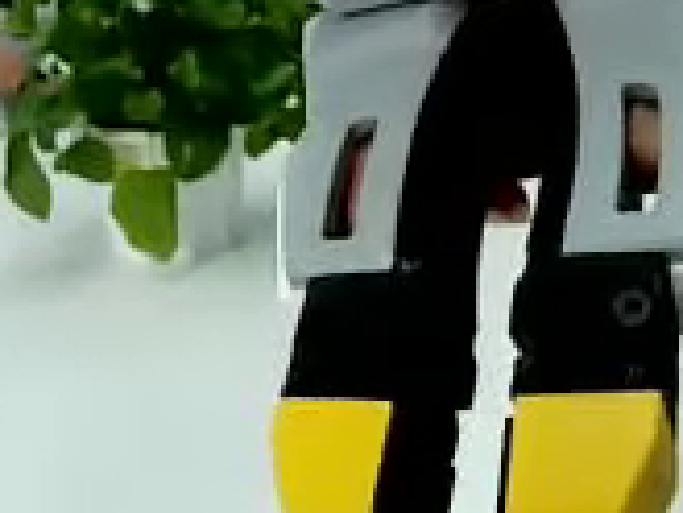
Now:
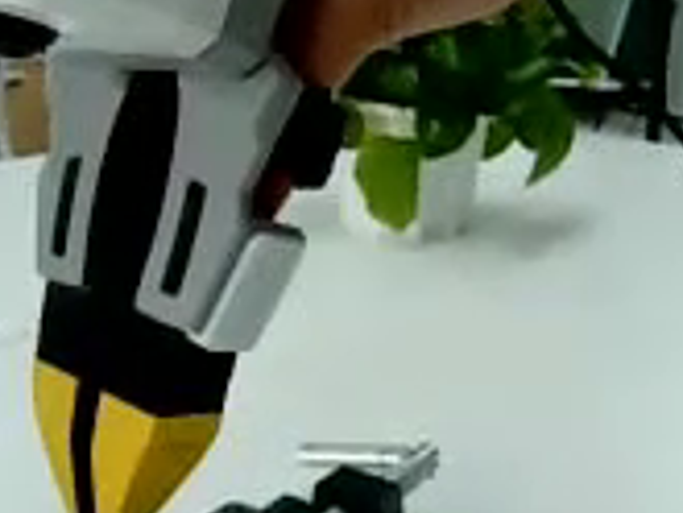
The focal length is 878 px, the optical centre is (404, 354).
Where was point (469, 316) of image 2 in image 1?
[235, 364]
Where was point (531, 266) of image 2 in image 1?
hidden
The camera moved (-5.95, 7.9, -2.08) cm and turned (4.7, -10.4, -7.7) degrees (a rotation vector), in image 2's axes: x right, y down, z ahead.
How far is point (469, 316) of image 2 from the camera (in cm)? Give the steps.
Match in image 1: (235, 364)
Lens distortion: small
With the camera's turn undone = (235, 364) rotated by (-4.7, 10.4, 7.7) degrees = (391, 424)
Parallax in y = 424 - 316 = 108 px
Pixels from centre = 424 - 354 = 70 px
Depth = (focal length * move down - pixels from centre * move ahead) / parallax = (878 * 7.9 - 70 * (-2.08)) / 108 = (6936.2 - (-145.6)) / 108 = 7081.8 / 108 = 65.6 cm
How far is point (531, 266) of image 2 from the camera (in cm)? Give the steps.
Match in image 1: hidden, so can't triangulate
Estimated depth: about 80.1 cm
